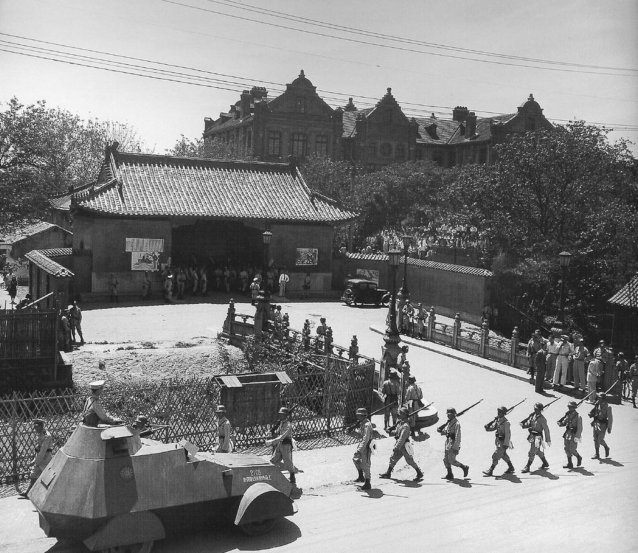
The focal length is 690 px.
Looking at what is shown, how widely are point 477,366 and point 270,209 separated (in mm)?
16655

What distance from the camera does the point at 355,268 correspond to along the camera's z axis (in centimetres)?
3919

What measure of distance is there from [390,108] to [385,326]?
132 ft

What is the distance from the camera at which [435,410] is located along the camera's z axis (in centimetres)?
1761

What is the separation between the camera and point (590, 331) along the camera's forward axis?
102 feet

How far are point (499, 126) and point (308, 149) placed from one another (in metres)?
18.7

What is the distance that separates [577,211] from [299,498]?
25.5m

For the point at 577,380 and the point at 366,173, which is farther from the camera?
the point at 366,173

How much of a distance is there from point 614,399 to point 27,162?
2578 centimetres

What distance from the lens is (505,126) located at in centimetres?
6506

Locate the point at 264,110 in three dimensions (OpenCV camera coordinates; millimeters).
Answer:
(-4598, -14005, 58250)

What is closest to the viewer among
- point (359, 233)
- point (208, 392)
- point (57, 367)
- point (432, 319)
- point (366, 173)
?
point (208, 392)

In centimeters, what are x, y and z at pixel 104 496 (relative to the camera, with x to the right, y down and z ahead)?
(-291, 299, 940)

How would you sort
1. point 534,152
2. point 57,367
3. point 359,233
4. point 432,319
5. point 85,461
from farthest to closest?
point 359,233
point 534,152
point 432,319
point 57,367
point 85,461

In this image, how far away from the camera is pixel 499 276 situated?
102 feet

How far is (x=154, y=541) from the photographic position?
9867mm

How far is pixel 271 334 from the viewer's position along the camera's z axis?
78.2ft

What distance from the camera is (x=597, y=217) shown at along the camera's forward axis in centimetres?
3166

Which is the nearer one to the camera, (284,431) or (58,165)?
(284,431)

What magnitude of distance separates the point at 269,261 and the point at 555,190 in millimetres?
14798

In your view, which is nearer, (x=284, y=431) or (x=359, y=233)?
(x=284, y=431)

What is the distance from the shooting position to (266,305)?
24.8m

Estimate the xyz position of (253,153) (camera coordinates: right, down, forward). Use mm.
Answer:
(-5589, -10462, 58719)
